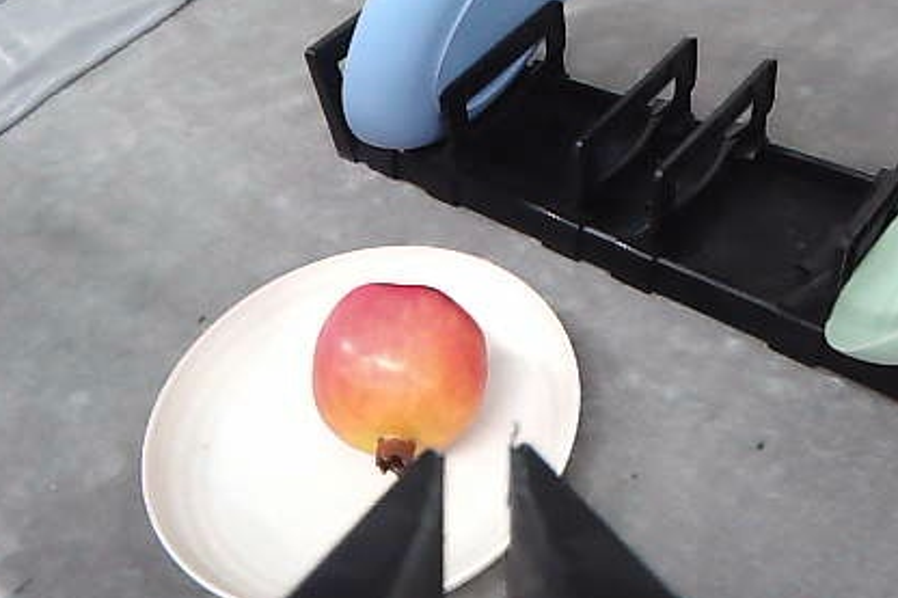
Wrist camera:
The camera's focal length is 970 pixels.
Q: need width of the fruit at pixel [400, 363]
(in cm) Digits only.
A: 7.9
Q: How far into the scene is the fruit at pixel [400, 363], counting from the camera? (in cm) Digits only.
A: 40.9
